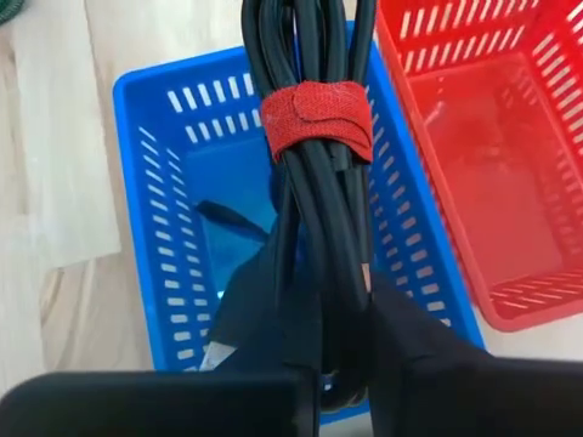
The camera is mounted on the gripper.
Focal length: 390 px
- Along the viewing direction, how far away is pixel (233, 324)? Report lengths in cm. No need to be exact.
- About 12 cm
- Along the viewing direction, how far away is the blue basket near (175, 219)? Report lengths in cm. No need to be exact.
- About 18 cm
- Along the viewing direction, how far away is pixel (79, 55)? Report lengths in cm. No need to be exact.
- About 24 cm
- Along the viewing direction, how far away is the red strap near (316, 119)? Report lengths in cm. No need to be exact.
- About 9 cm
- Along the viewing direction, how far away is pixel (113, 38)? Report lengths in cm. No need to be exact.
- About 24 cm
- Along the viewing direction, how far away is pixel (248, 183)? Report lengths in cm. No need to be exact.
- About 21 cm
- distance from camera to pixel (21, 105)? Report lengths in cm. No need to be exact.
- About 23 cm
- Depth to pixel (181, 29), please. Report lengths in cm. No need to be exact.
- About 24 cm
